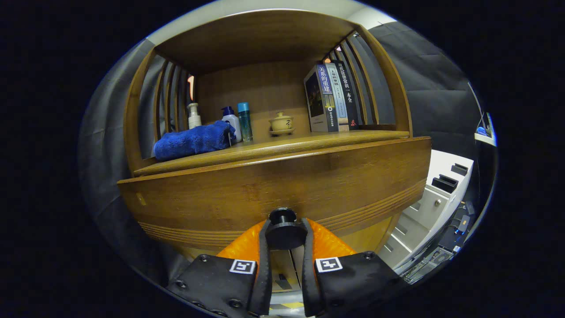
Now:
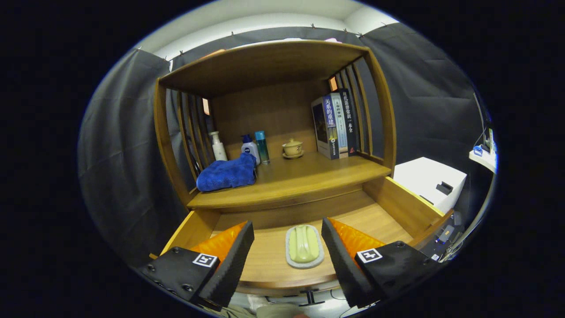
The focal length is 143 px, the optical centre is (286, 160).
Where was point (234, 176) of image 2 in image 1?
[198, 133]
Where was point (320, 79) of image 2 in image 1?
[313, 59]
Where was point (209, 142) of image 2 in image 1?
[186, 116]
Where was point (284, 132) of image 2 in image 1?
[273, 108]
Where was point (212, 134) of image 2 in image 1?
[190, 106]
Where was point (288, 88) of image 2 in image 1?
[279, 65]
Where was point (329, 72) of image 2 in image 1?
[323, 50]
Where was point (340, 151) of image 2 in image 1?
[340, 122]
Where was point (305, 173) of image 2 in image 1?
[294, 140]
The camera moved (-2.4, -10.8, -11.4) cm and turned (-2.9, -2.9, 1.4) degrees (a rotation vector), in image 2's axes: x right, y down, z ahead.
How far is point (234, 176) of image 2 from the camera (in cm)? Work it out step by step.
Same point in image 1: (198, 133)
Lens distortion: too large to triangulate
Depth ≈ 34.8 cm
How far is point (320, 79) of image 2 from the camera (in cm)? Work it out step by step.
Same point in image 1: (313, 59)
Lens distortion: too large to triangulate
Depth ≈ 53.2 cm
